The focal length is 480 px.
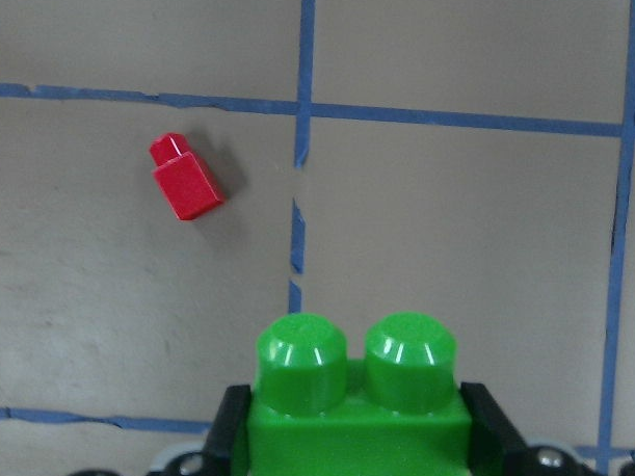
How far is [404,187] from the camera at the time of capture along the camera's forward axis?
350 mm

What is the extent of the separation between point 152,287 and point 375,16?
0.839ft

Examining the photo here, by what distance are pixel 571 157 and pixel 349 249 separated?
17.5cm

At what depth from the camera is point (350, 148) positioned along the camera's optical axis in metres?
0.348

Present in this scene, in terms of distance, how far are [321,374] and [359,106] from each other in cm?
25.3

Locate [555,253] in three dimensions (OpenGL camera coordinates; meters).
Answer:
(0.175, -0.011, -0.351)

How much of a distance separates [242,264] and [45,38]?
0.711 ft

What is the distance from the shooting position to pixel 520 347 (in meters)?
0.356

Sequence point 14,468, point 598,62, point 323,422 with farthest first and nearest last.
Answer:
point 14,468 → point 598,62 → point 323,422

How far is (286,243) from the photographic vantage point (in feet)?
1.159

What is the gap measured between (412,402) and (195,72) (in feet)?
0.958

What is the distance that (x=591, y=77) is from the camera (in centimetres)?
34.3

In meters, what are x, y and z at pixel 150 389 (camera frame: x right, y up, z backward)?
(-0.125, -0.113, -0.361)

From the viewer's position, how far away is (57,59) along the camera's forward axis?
347mm

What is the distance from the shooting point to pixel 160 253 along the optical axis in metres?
0.355

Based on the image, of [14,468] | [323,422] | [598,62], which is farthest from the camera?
[14,468]

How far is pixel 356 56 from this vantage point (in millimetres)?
344

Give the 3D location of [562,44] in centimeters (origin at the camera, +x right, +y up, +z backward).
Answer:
(17.7, 14.0, -34.1)

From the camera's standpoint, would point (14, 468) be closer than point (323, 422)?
No

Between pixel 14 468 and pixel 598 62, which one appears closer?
pixel 598 62

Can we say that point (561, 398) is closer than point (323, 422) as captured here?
No

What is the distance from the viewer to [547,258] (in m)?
0.352

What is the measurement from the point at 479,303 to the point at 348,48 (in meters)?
0.210
